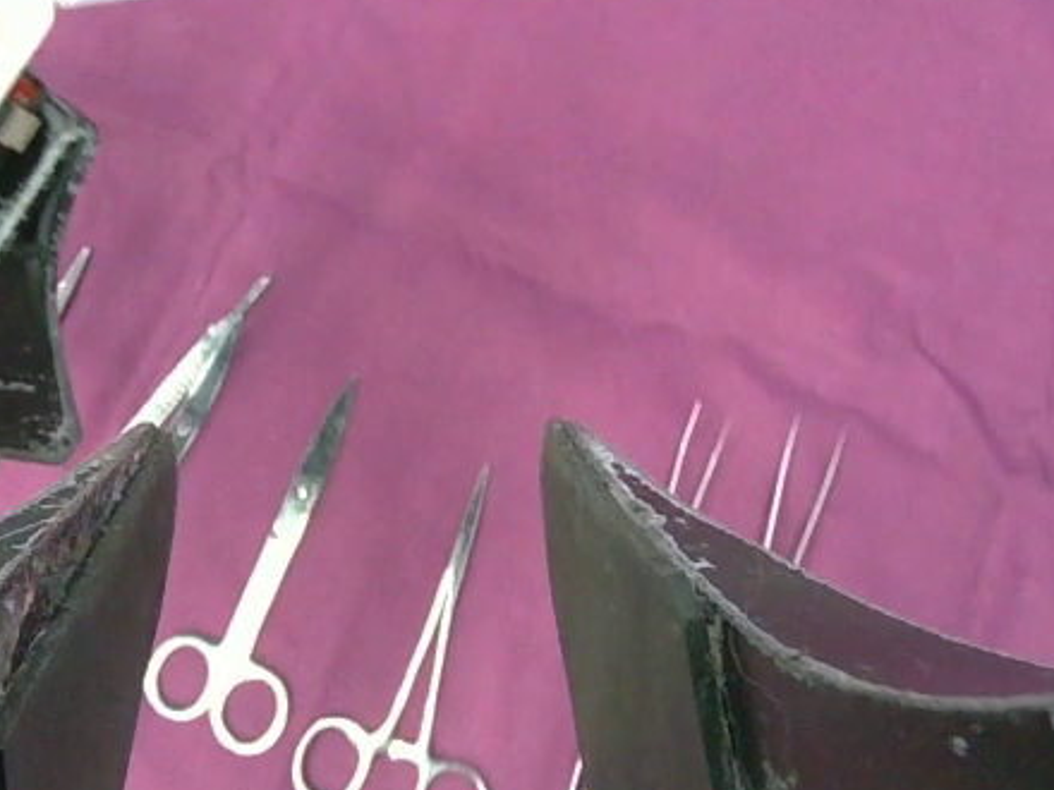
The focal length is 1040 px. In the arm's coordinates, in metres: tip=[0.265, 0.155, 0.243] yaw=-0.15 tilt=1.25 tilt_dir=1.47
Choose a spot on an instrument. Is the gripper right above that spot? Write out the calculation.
Instrument: pixel (379, 738)
Going straight down, the gripper lands at: (464, 598)
Gap right in the image ~ -0.030 m
Gap up in the image ~ -0.045 m
Image right, in the arm's axes = (cos(yaw), sin(yaw)) = (cos(-0.15), sin(-0.15)) = (0.989, -0.149)
Image up, in the arm's axes = (-sin(yaw), cos(yaw)) = (0.149, 0.989)
Move = gap right * image right + gap up * image up = -0.030 * (0.989, -0.149) + (-0.045) * (0.149, 0.989) = (-0.036, -0.040) m
Target = tip + move = (0.265, 0.155) + (-0.036, -0.040) = (0.229, 0.115) m
Distance to move = sqrt((-0.036)**2 + (-0.040)**2) = 0.054 m
Lined up (within 0.02 m)? 0.054 >= 0.02, so no
